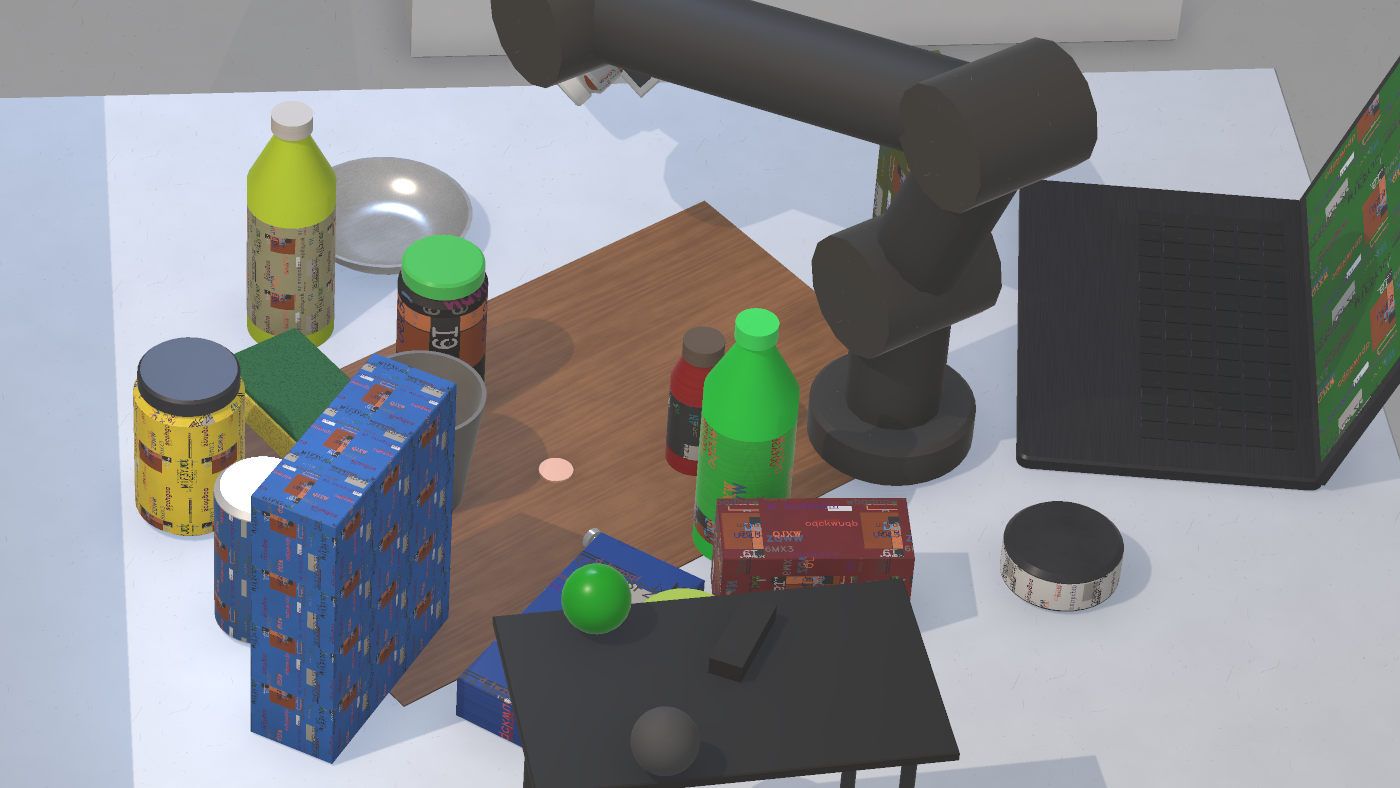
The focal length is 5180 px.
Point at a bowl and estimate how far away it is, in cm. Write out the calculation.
Location: (393, 211)
Endpoints: (336, 217), (471, 213)
Apparent span = sqrt((471 - 336)^2 + (217 - 213)^2) = 135 px
True span ≈ 10.4 cm
Depth = focal length * true span / apparent span = 5180 * 10.4 / 135 = 399.1 cm
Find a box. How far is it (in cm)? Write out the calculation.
Location: (351, 556)
Endpoints: (343, 749), (356, 373)
Apparent span = sqrt((356 - 343)^2 + (749 - 373)^2) = 376 px
True span ≈ 25.6 cm
Depth = focal length * true span / apparent span = 5180 * 25.6 / 376 = 352.7 cm
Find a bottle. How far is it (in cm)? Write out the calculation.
Location: (745, 424)
Endpoints: (700, 431), (795, 439)
Apparent span = sqrt((795 - 700)^2 + (439 - 431)^2) = 95 px
True span ≈ 6.6 cm
Depth = focal length * true span / apparent span = 5180 * 6.6 / 95 = 359.9 cm
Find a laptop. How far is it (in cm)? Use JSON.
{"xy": [1213, 321], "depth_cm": 386.1}
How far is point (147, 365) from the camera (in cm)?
357.6
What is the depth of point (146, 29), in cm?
539.2
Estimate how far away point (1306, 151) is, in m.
5.348
